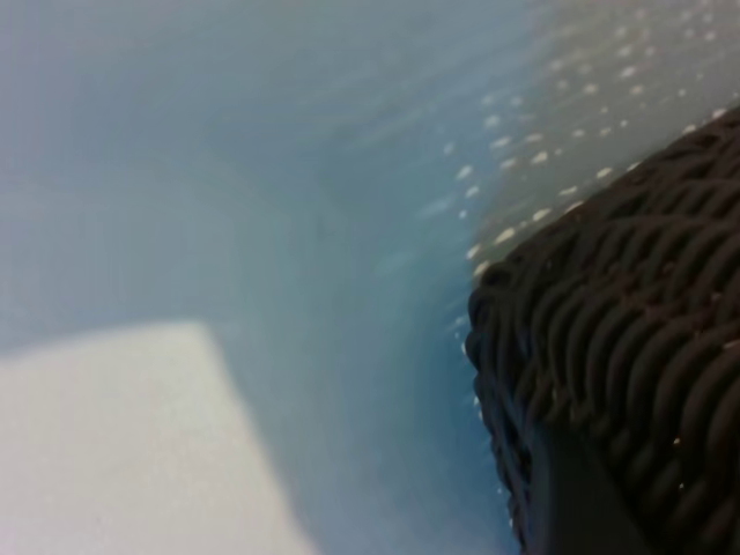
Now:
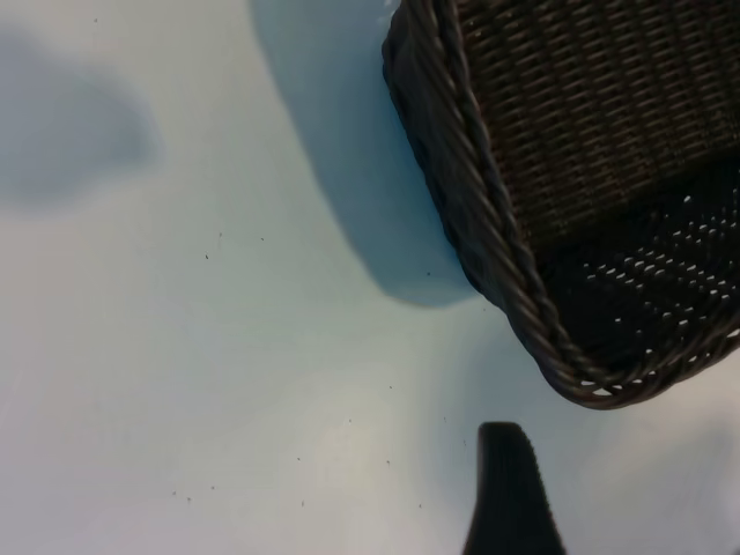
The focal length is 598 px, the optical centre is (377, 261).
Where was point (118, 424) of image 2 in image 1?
out of view
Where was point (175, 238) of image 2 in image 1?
out of view
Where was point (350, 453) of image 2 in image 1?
out of view
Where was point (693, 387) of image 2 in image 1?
out of view
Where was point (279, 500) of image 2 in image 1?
out of view
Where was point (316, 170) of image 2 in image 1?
out of view
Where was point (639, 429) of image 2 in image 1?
out of view
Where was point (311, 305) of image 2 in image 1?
out of view
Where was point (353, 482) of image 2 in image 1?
out of view
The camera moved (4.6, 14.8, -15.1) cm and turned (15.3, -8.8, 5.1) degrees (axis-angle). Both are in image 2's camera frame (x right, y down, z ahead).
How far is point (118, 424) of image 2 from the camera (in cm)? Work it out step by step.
Match in image 1: out of view, so can't triangulate
Depth by eye: about 22.8 cm
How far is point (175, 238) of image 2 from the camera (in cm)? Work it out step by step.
Match in image 1: out of view, so can't triangulate
Depth by eye: about 23.0 cm
